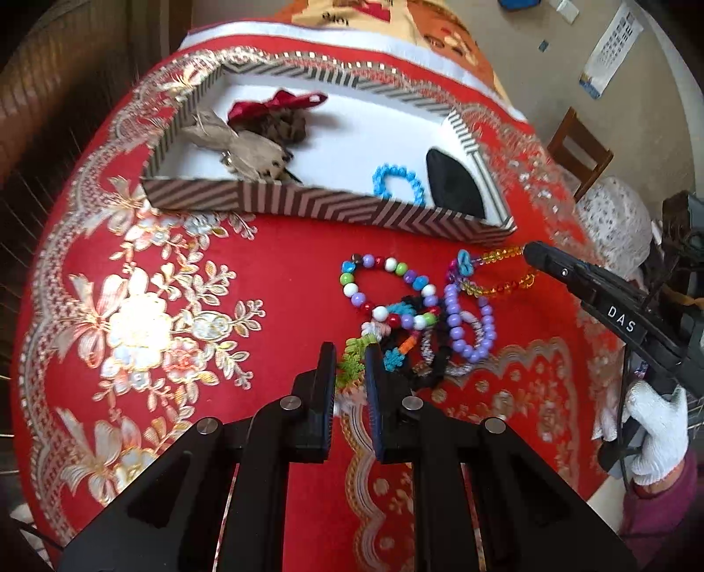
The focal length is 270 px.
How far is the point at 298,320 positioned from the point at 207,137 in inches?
6.82

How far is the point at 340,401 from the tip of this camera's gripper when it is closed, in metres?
0.046

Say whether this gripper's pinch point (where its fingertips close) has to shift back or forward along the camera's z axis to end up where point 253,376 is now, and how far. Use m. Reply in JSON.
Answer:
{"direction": "forward", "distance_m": 0.021}

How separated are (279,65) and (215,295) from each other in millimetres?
295

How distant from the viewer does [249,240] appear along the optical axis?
18.6cm

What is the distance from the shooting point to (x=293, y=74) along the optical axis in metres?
0.261

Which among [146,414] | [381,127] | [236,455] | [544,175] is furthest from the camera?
[544,175]

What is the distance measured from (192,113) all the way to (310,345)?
253mm

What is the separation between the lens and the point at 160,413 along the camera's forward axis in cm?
12.4

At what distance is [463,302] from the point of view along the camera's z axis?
0.216 m

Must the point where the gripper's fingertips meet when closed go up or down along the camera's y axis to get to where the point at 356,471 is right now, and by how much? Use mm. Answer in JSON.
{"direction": "down", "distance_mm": 82}

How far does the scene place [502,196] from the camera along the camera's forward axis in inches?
9.61

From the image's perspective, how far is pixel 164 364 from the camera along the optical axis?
5.38 inches

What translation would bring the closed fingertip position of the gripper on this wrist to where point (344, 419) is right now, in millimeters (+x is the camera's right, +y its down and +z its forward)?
(-2, 48, 26)

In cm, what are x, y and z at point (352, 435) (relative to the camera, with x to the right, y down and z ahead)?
(0.3, 9.3, 15.3)

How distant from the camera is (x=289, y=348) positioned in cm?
16.5

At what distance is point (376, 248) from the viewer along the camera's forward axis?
213 mm

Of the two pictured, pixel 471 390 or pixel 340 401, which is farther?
pixel 471 390

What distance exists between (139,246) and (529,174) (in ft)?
1.868

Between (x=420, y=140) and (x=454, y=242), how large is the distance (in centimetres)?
15.6

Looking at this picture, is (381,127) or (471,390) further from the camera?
(381,127)

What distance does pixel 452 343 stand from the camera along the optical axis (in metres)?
0.180

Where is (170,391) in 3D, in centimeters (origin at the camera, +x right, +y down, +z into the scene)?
(-10.9, 6.4, 13.2)

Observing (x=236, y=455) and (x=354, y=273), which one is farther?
(x=354, y=273)

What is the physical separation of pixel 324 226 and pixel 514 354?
20.6cm

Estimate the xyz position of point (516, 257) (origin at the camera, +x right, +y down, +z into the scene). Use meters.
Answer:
(0.193, -0.035, 0.268)

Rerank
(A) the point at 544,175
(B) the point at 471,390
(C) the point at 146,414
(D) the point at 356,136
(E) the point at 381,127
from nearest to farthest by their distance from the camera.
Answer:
(C) the point at 146,414 → (B) the point at 471,390 → (D) the point at 356,136 → (E) the point at 381,127 → (A) the point at 544,175
